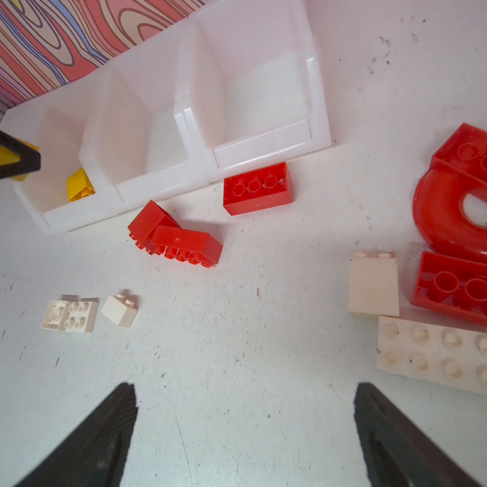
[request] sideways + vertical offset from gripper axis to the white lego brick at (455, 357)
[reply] 128 millimeters to the right, then 41 millimeters down
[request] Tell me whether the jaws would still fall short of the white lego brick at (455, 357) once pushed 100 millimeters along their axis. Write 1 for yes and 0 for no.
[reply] 0
